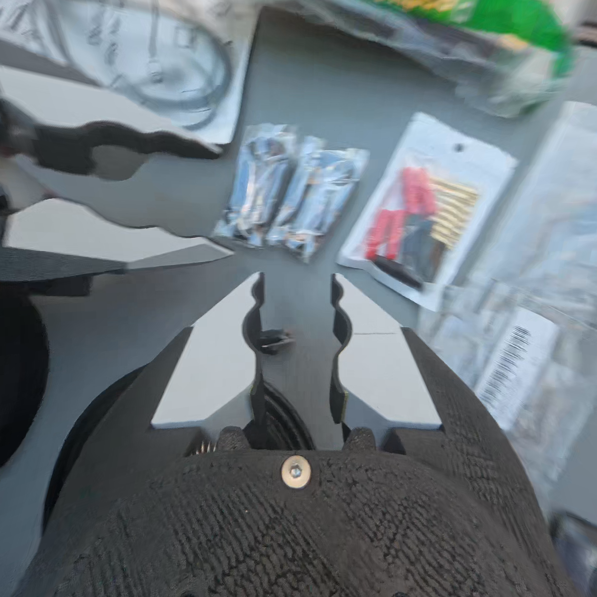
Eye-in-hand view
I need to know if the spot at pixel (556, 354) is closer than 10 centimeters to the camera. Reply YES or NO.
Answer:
NO
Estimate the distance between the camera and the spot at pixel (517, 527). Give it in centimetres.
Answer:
about 4.6 centimeters
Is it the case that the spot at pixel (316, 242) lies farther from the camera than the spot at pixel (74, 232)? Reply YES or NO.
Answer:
YES
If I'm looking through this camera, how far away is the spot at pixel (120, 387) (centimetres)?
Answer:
about 18.0 centimeters
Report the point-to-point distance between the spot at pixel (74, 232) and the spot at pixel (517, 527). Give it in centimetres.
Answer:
about 17.2 centimeters
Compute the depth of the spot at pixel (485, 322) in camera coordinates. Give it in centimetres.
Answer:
about 16.6 centimeters
